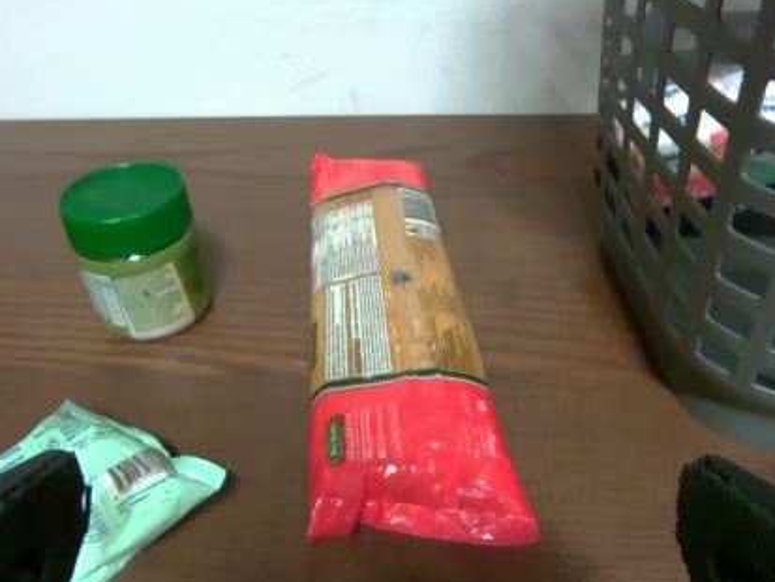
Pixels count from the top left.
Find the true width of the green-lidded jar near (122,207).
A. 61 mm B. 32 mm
A
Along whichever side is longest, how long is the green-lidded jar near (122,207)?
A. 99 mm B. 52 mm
A
